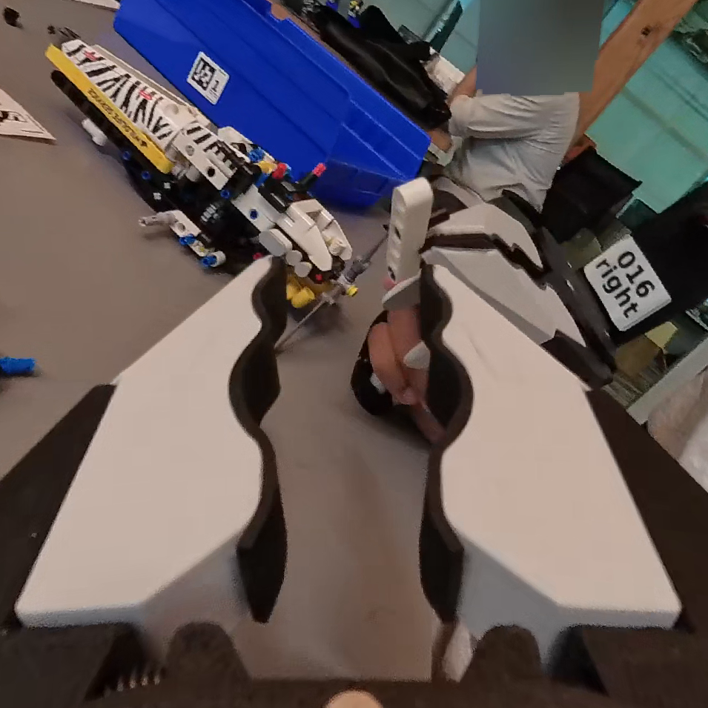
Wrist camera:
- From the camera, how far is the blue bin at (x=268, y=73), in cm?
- Roughly 50.4 cm from the viewpoint.
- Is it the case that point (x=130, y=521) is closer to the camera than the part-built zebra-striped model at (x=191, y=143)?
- yes
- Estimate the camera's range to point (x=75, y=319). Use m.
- The depth is 0.230 m.
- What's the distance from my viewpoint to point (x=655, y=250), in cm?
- Somewhere near 27.8 cm.
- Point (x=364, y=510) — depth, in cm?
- Point (x=364, y=510) sits about 25.4 cm away.
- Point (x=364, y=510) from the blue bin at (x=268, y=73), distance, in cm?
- approx 40.4 cm
